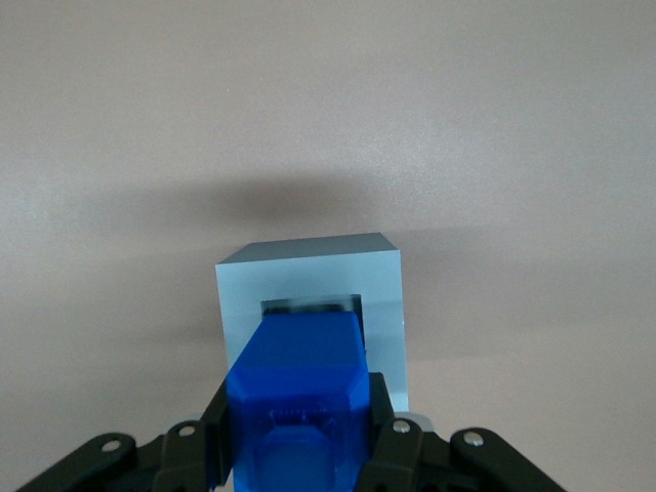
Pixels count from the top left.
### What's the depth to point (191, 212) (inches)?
10.6 in

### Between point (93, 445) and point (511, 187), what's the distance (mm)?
264 mm

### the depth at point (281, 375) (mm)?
126 mm

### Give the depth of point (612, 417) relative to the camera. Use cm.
29.0 cm

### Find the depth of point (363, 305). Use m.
0.197 m

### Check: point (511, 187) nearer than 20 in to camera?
yes

